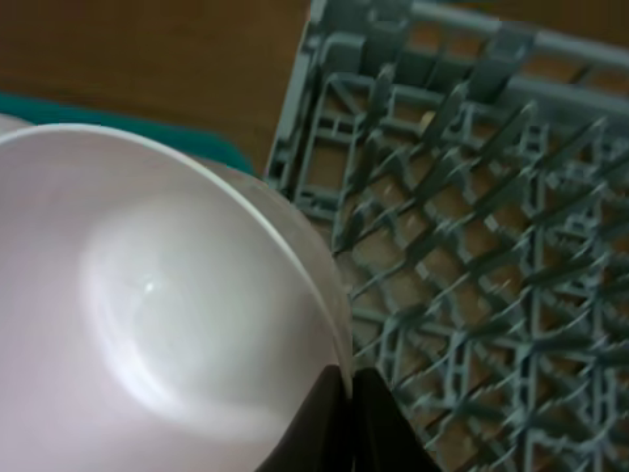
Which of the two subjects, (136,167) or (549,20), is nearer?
(136,167)

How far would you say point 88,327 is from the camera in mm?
152

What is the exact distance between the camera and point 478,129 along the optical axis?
1.223 feet

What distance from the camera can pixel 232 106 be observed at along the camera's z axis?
0.387 metres

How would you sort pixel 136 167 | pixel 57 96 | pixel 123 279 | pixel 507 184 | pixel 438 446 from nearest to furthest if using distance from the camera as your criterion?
1. pixel 136 167
2. pixel 123 279
3. pixel 438 446
4. pixel 507 184
5. pixel 57 96

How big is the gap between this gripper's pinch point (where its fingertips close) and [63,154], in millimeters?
93

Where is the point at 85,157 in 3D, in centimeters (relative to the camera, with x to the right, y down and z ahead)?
(-6.1, -2.1, 11.8)

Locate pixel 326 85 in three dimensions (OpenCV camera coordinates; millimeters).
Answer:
(12, -130, 367)

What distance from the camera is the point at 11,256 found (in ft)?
0.425

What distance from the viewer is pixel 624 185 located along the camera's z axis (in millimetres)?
355

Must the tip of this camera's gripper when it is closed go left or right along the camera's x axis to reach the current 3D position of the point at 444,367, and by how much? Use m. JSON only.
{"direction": "right", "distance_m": 0.088}

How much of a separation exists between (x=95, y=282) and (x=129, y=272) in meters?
0.012

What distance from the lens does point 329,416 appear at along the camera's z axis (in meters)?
0.069

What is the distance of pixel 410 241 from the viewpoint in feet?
1.107

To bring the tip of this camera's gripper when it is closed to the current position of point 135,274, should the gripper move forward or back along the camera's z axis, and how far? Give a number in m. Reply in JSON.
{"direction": "forward", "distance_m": 0.055}

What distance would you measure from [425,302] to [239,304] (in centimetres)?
20.9

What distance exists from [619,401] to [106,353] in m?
0.343

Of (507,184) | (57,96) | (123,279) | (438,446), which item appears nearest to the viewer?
(123,279)

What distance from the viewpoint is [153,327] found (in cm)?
15.5

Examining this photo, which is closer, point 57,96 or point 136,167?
point 136,167

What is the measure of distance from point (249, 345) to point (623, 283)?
319 millimetres

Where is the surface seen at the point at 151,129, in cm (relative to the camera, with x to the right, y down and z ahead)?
(-13.2, -8.7, 35.7)

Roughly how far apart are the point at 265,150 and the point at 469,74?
184mm

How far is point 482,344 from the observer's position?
311 mm

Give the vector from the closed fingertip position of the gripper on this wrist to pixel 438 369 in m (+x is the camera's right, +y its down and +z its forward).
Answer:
(0.083, 0.063, 0.209)

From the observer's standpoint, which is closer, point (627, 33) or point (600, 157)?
point (600, 157)

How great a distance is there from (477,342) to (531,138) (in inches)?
7.44
